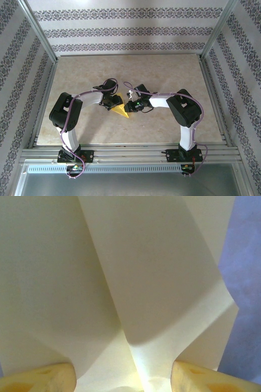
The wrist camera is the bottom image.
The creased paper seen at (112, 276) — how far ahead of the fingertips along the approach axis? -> About 0.7cm, forward only.
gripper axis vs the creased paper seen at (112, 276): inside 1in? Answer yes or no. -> no
